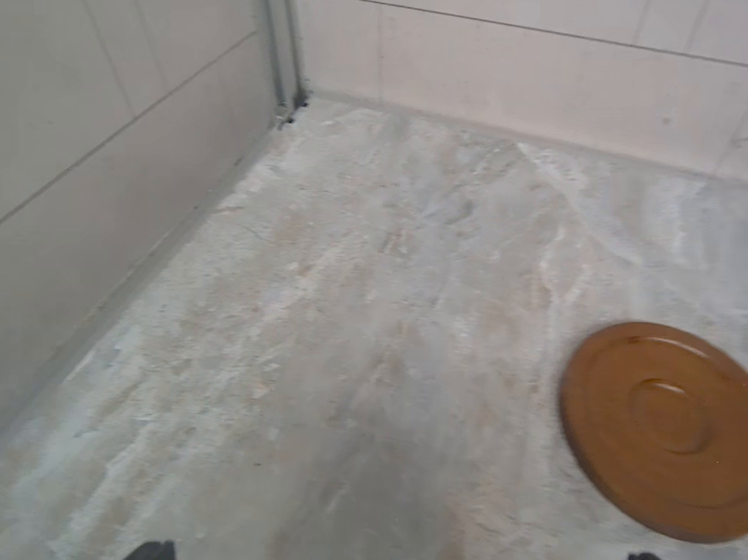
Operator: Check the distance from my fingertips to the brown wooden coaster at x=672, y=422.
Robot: My estimate: 205 millimetres.
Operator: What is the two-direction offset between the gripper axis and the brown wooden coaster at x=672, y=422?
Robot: You'd move 136 millimetres right and 85 millimetres down.
